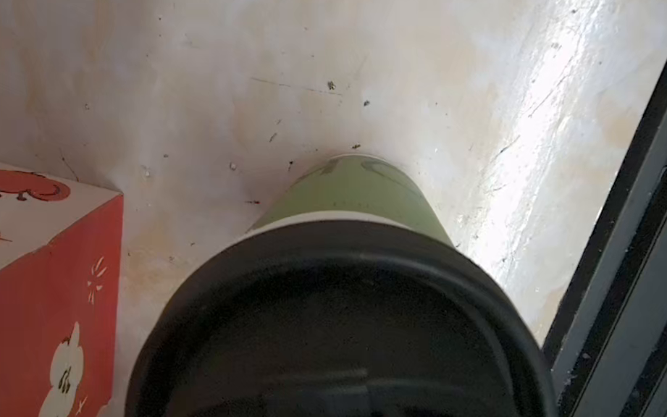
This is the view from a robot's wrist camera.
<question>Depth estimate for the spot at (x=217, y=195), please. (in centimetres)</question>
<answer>21.7</answer>
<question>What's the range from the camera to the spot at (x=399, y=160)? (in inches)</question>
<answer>8.1</answer>
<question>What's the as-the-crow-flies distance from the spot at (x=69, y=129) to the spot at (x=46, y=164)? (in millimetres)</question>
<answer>20</answer>
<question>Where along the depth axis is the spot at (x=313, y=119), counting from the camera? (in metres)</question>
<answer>0.202</answer>
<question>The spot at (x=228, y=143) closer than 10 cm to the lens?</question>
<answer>No</answer>
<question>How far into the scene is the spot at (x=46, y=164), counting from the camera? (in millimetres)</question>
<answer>219</answer>
